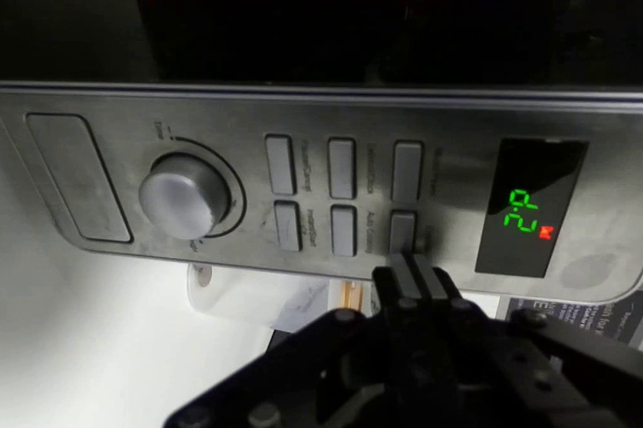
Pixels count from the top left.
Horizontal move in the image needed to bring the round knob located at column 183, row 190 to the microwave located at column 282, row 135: right.
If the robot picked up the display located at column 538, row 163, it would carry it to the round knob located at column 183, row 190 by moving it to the left in the frame.
